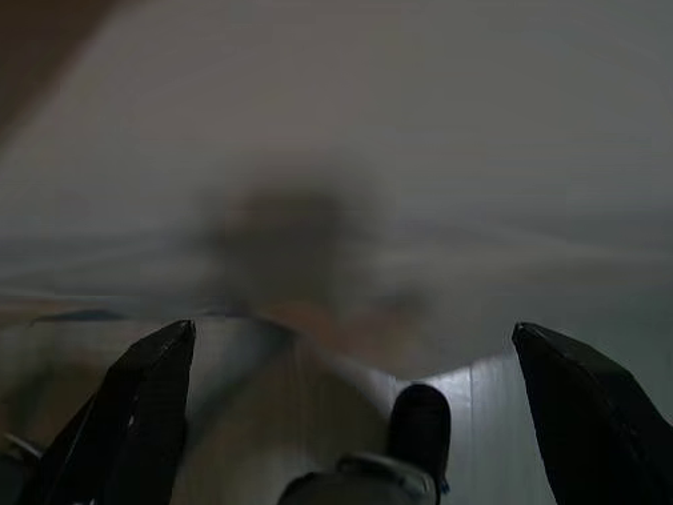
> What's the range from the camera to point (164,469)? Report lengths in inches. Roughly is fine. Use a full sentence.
The camera sees point (164,469) at a depth of 3 inches.
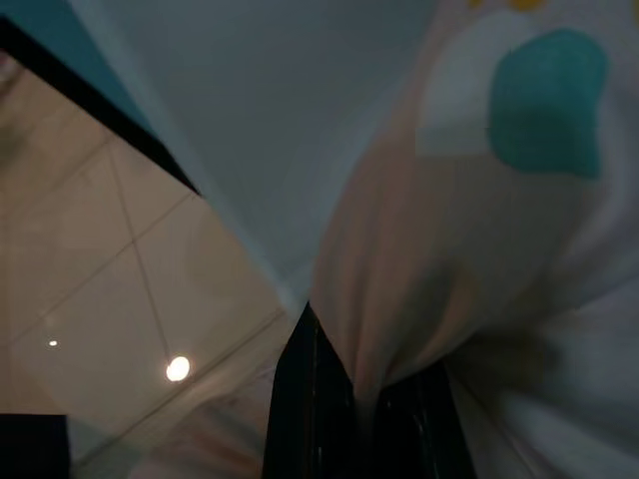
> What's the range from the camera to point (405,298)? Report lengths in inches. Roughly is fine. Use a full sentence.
The camera sees point (405,298) at a depth of 3 inches.
